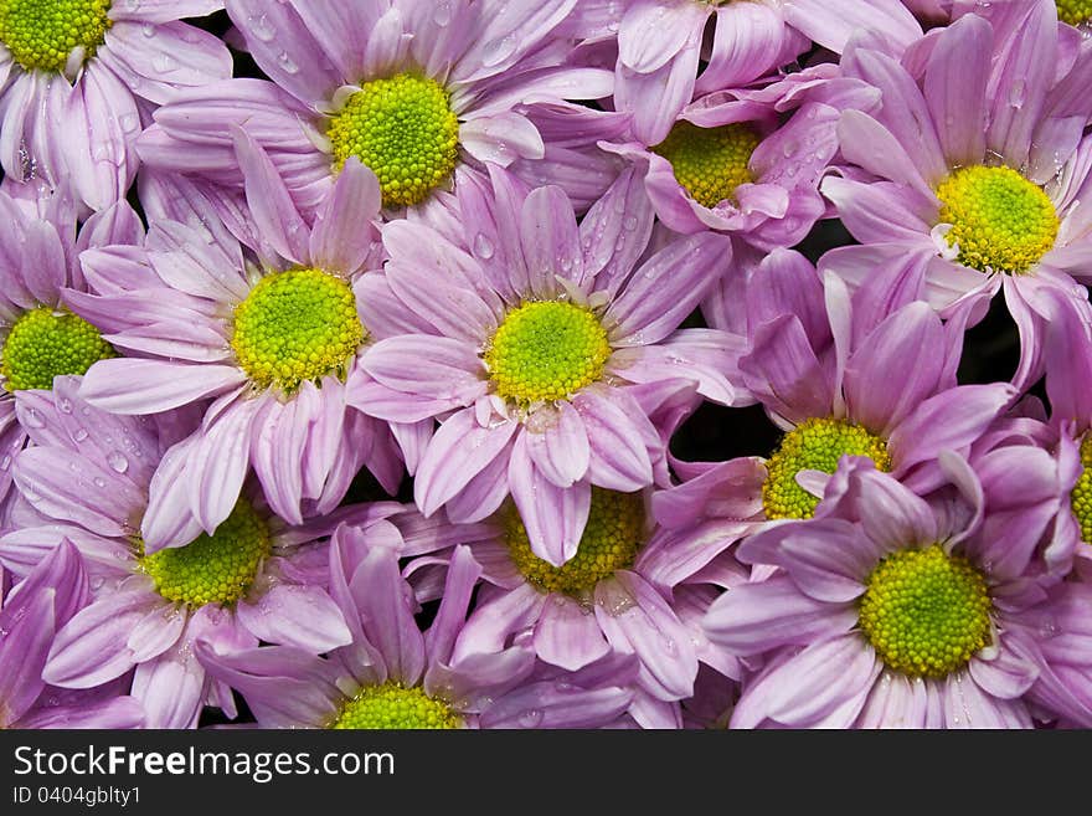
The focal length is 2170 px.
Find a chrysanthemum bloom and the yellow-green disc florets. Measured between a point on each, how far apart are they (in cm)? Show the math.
Chrysanthemum bloom: pixel (410, 661), depth ~ 28.0 cm
Yellow-green disc florets: pixel (592, 550), depth ~ 28.2 cm
Gap across the image ~ 2.7 cm
Depth gap = 28.2 - 28.0 = 0.2 cm
Straight-line distance = sqrt(gap across the image**2 + depth gap**2) = sqrt(2.7**2 + 0.2**2) = 2.7 cm
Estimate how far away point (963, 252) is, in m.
0.280
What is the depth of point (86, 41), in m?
0.296
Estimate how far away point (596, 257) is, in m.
0.284
